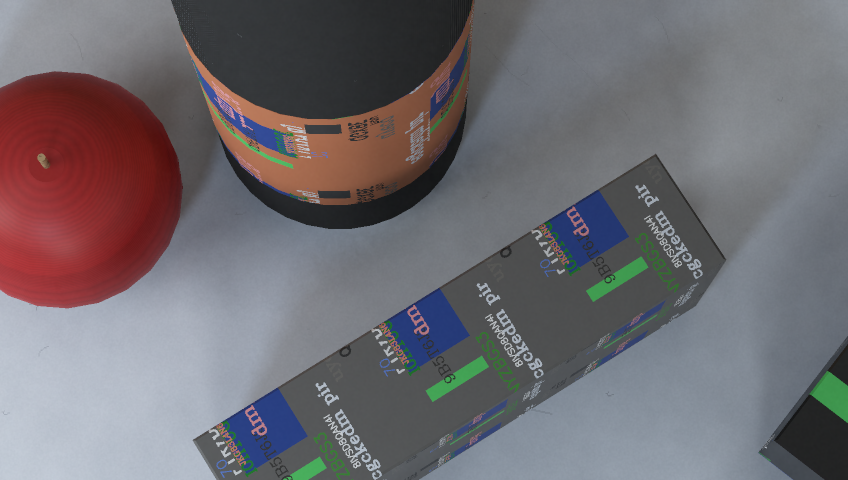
Q: What distance separates the box @ (482, 343) from pixel (562, 417), in inches? A rough figure will do.
A: 4 inches.
Q: What distance separates pixel (289, 397) from pixel (100, 125), in inches? A rough figure will do.
A: 4 inches.
Q: What distance separates pixel (72, 111) from pixel (374, 112), in inches? A rough figure will do.
A: 5 inches.
Q: Quick one: depth of the box @ (482, 343), in inches? A rough figure will do.
A: 29 inches.
Q: For this image, is the camera closer to pixel (374, 112) or not, when compared with pixel (244, 311)?
A: Yes.
Q: Depth to pixel (100, 125), please. Answer in inches. A rough figure will do.
A: 30 inches.
